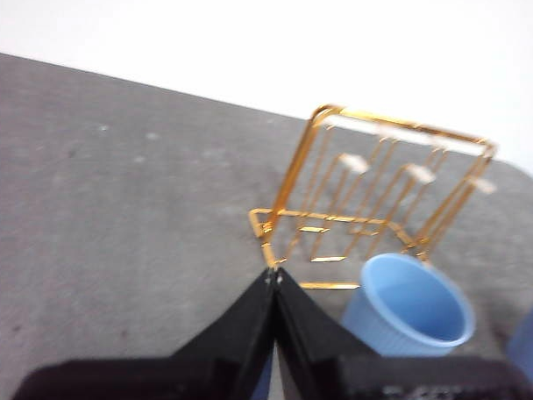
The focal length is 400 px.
Is the rack @ x=408, y=125 positioned to the left or right of the gripper in this frame? Answer: Right
What distance along the pointing axis separates the jaws from the rack @ x=408, y=125? Answer: Approximately 28.1 cm
